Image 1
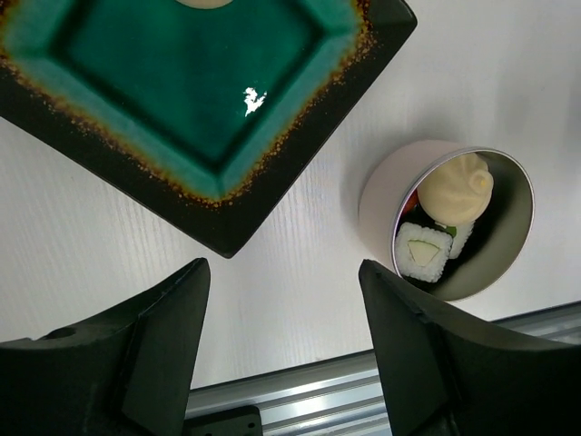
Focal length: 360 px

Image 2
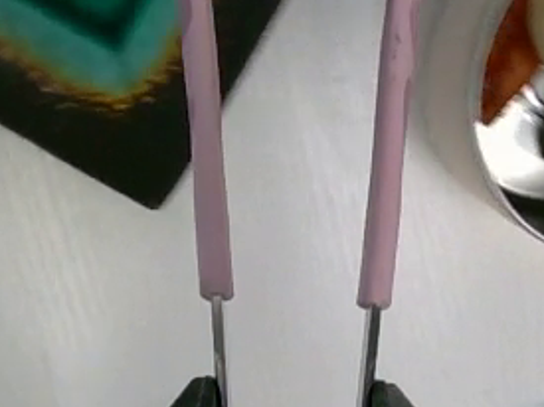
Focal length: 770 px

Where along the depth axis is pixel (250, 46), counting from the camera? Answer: The camera is 274 mm from pixel (250, 46).
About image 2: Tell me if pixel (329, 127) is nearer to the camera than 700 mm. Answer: Yes.
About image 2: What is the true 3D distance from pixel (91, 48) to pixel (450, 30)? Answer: I get 127 mm.
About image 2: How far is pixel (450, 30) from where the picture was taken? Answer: I'd estimate 282 mm.
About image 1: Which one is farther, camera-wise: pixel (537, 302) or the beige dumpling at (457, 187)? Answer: Pixel (537, 302) is further away.
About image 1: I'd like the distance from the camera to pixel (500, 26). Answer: It's roughly 269 mm from the lens.
